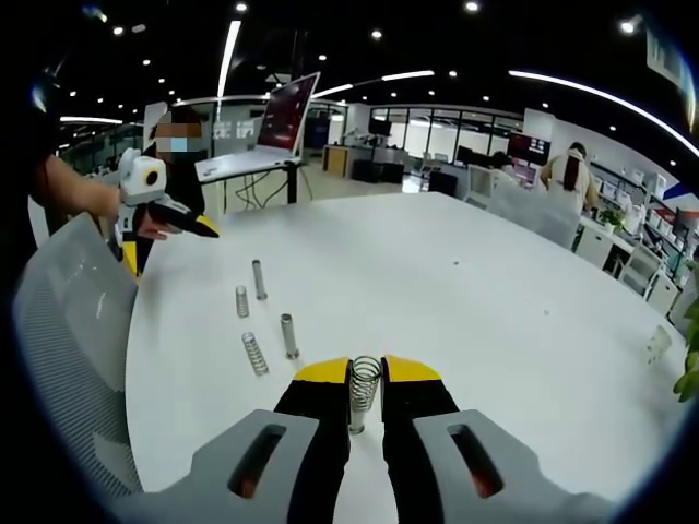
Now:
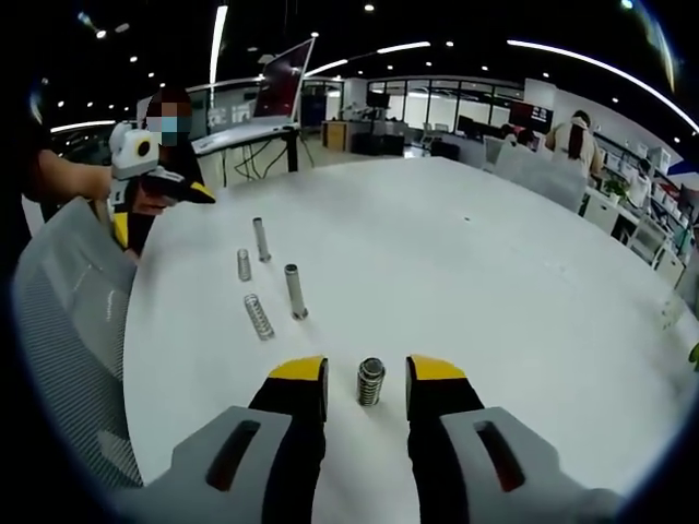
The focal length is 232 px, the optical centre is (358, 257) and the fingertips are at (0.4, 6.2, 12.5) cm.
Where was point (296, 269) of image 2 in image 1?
[290, 318]
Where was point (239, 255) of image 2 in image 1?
[237, 292]
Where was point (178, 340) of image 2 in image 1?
[180, 367]
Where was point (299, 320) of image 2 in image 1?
[292, 359]
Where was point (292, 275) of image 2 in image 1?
[286, 324]
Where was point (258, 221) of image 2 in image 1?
[256, 263]
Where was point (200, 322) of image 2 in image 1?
[200, 353]
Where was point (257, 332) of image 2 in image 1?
[253, 367]
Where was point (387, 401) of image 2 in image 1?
[369, 431]
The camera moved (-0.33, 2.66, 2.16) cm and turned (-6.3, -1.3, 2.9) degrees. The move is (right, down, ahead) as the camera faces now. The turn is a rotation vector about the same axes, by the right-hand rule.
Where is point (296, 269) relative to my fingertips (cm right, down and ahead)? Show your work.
Same point in image 1: (290, 318)
Lens distortion: too large to triangulate
Estimated depth ≈ 19.0 cm
Right of the camera = (x − centre x) × depth / focal length = (296 − 358) × 19.0 / 232 = -5.1 cm
Down from the camera = (y − centre y) × depth / focal length = (269 − 257) × 19.0 / 232 = 1.0 cm
From the fingertips = (right, down, depth) − fingertips = (-5.1, 1.0, 19.0) − (0.4, 6.2, 12.5) = (-5.5, -5.2, 6.5) cm
Would closing now pinch that exact spot? no
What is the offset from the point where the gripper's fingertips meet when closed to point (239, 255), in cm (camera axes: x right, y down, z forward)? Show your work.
Same point in image 1: (237, 292)
Lens distortion: too large to triangulate
Estimated depth ≈ 28.4 cm
Right of the camera ≈ -16.1 cm
Down from the camera ≈ -0.1 cm
From the fingertips = (right, down, depth) − fingertips = (-16.1, -0.1, 28.4) − (0.4, 6.2, 12.5) = (-16.5, -6.3, 15.9) cm
Would closing now pinch that exact spot? no
